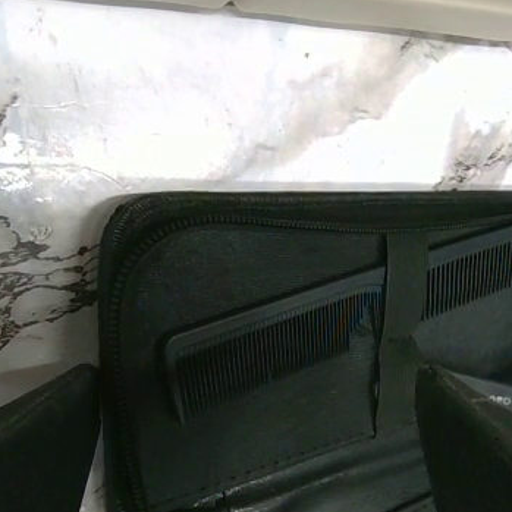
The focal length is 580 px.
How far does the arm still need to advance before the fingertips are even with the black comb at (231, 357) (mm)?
Looks like 12 millimeters.
